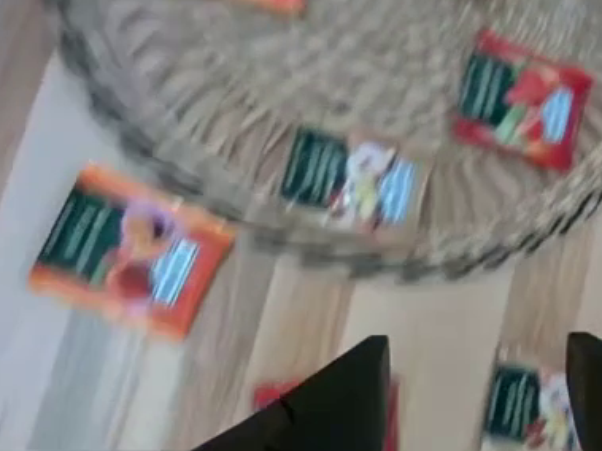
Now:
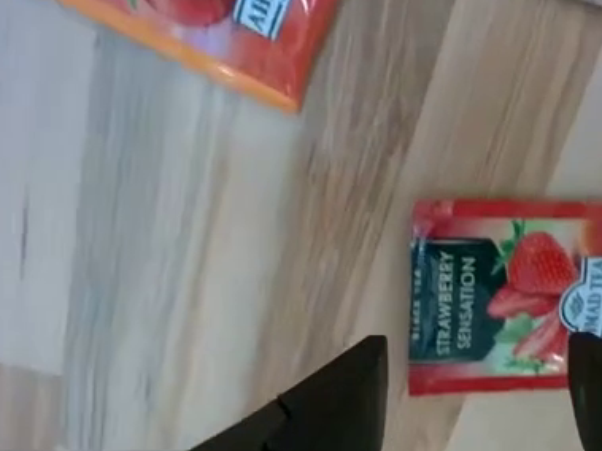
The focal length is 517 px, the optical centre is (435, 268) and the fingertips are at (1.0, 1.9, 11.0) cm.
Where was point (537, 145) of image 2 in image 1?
[323, 351]
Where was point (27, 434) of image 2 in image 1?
out of view
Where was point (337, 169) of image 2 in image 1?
[206, 376]
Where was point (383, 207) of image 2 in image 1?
[235, 394]
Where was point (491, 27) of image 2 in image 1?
[291, 297]
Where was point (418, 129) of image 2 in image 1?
[255, 348]
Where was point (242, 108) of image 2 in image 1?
[151, 346]
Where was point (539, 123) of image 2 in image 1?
[323, 340]
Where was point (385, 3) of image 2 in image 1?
[233, 292]
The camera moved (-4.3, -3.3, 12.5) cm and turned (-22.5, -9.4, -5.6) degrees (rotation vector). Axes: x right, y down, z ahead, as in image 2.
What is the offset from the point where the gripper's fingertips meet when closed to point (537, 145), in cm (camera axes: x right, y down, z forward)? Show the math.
In image 1: (323, 351)
Lens distortion: small
Corrected for the turn = (323, 351) rotated by (22.5, 9.4, 5.6) degrees = (412, 138)
Disparity in x = 412 − 537 = -125 px
Pixels from centre = 412 − 435 = -23 px
Depth = (focal length × move right − pixels from centre × move ahead) / disparity = (517 × (-4.3) − (-23) × 12.5) / (-125) = (-2223.1 − (-287.5)) / (-125) = -1935.6 / (-125) = 15.5 cm
Right of the camera = (x − centre x) × depth / focal length = (537 − 435) × 15.5 / 517 = 3.1 cm
Down from the camera = (y − centre y) × depth / focal length = (145 − 268) × 15.5 / 517 = -3.7 cm
From the fingertips = (right, down, depth) − fingertips = (3.1, -3.7, 15.5) − (1.0, 1.9, 11.0) = (2.1, -5.6, 4.5) cm
Between the fingers? no
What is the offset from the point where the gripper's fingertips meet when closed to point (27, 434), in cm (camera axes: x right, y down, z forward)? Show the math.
In image 1: out of view, so can't triangulate
Depth by eye ≈ 16.7 cm
Right of the camera ≈ -13.4 cm
Down from the camera ≈ 5.4 cm
From the fingertips = (right, down, depth) − fingertips = (-13.4, 5.4, 16.7) − (1.0, 1.9, 11.0) = (-14.4, 3.5, 5.7) cm
Between the fingers? no
